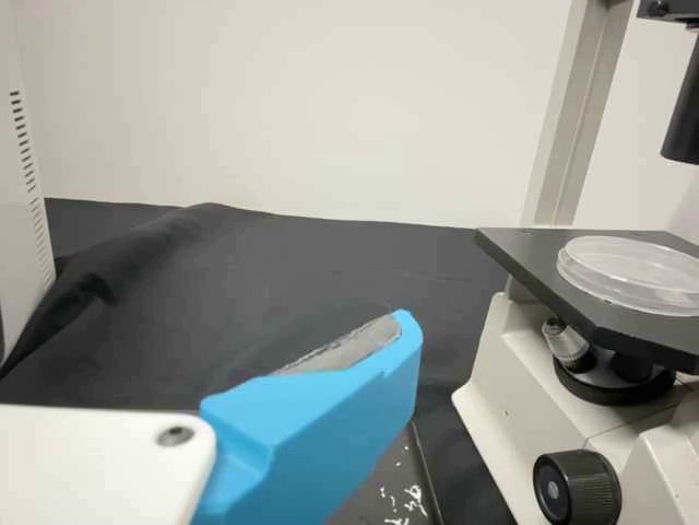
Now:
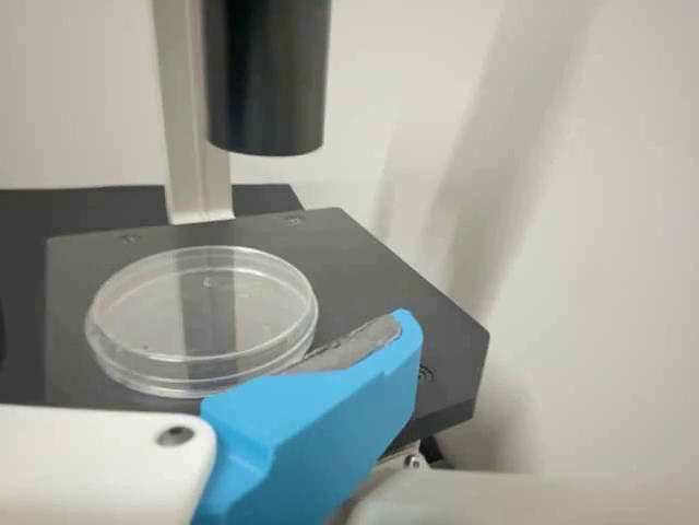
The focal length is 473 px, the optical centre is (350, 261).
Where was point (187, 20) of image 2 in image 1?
[585, 88]
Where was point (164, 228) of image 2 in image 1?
[543, 228]
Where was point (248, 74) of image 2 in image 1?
out of view
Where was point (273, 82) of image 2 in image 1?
out of view
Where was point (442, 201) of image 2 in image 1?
out of view
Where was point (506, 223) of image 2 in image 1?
out of view
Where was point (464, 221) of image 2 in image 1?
out of view
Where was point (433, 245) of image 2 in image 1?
out of view
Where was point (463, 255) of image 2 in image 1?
out of view
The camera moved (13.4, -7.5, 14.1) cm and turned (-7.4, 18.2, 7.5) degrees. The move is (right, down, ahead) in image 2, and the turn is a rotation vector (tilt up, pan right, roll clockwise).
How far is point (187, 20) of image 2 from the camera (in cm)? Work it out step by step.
In image 1: (585, 88)
Lens distortion: small
Without the rotation = (585, 88) rotated by (7.4, -18.2, -7.5) degrees = (400, 15)
Parallax in x = 400 − 187 = 213 px
Pixels from centre = 400 − 350 = 50 px
Depth = (focal length × move right − pixels from centre × move ahead) ÷ parallax = (473 × 13.4 − 50 × 14.1) ÷ 213 = (6338.2 − 705) ÷ 213 = 5633.2 ÷ 213 = 26.4 cm
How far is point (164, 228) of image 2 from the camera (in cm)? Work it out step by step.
In image 1: (543, 228)
Lens distortion: small
Without the rotation = (543, 228) rotated by (7.4, -18.2, -7.5) degrees = (376, 156)
Parallax in x = 376 − 164 = 212 px
Pixels from centre = 376 − 350 = 26 px
Depth = (focal length × move right − pixels from centre × move ahead) ÷ parallax = (473 × 13.4 − 26 × 14.1) ÷ 212 = (6338.2 − 366.6) ÷ 212 = 5971.6 ÷ 212 = 28.2 cm
